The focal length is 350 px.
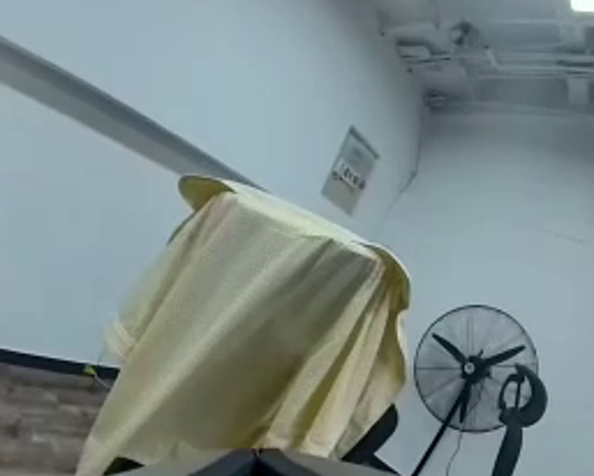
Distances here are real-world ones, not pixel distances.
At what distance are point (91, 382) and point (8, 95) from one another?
62.15 inches

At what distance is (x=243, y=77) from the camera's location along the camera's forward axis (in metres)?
1.907

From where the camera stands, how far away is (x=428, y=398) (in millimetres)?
2113

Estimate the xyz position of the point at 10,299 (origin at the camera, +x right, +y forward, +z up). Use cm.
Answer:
(-142.1, 139.6, -27.6)

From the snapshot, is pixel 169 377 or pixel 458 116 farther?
pixel 458 116

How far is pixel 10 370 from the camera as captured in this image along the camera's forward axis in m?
1.401

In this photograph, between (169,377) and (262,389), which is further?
(262,389)

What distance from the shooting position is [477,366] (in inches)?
78.50

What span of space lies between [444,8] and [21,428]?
3.515m

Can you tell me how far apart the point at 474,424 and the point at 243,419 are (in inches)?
80.49

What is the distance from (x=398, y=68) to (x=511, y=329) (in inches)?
84.89

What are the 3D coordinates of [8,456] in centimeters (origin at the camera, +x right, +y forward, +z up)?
(-111.3, 93.1, -82.8)

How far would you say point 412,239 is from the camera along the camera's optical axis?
2.925m

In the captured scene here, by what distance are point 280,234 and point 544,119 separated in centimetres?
305.9

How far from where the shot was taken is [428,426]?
214.4 centimetres

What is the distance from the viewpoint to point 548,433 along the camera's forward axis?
5.884 feet

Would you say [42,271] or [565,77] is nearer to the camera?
[42,271]

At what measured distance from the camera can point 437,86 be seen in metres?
2.991

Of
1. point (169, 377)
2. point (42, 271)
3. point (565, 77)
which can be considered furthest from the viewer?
point (565, 77)

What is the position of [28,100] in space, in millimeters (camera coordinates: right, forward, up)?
(-1184, 1286, 655)

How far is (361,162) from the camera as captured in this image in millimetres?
2731

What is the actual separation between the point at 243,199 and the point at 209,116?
1.516m

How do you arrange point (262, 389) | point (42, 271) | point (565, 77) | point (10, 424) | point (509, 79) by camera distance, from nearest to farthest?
point (262, 389) → point (10, 424) → point (42, 271) → point (565, 77) → point (509, 79)
